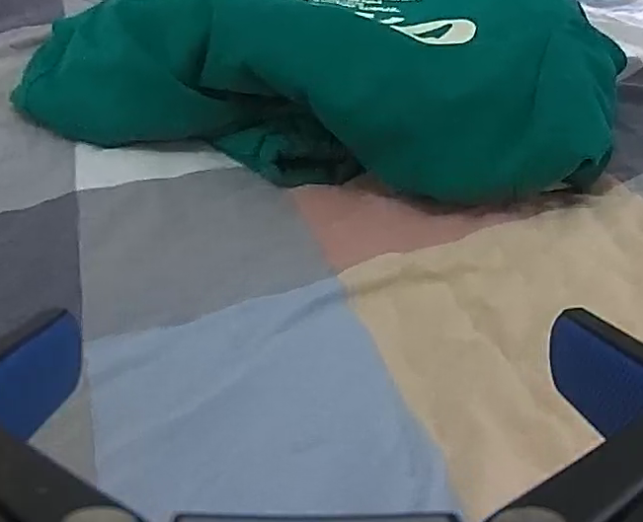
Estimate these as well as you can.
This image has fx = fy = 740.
sweatshirt position in the image:
column 345, row 94
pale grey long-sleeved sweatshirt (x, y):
not in frame
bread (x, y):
no bread in this image
straight-line distance the surface at column 496, row 340 to the surface at column 265, row 286:
149 millimeters
viewer distance to the surface at column 235, row 186:
573 millimeters
